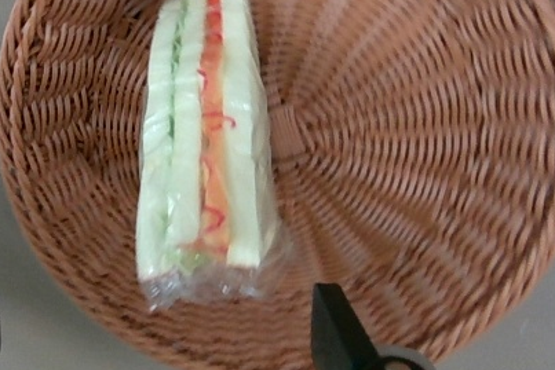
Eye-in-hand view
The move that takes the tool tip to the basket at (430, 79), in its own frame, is 5.3 inches right, 2.1 inches up and 5.1 inches forward.
